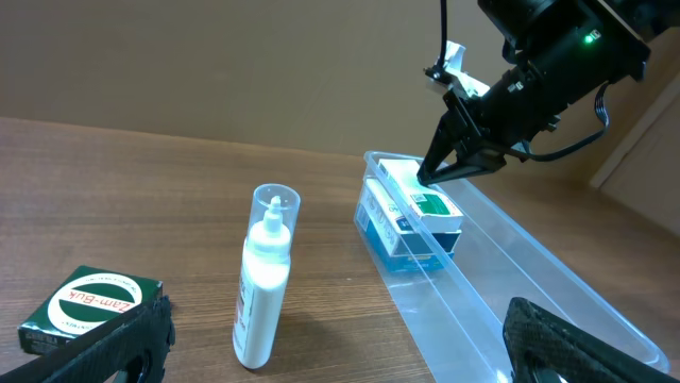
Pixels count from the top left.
(1) Farther from the gripper's fingertips: the container at 522,287 or the bottle?
Solution: container
(2) Moving the container at 522,287 toward the blue box at 395,231: is that a move to the left or to the right in this view?
Solution: left
(3) camera-relative depth of the bottle versus the blue box at 395,231: closer or farther?
Solution: closer
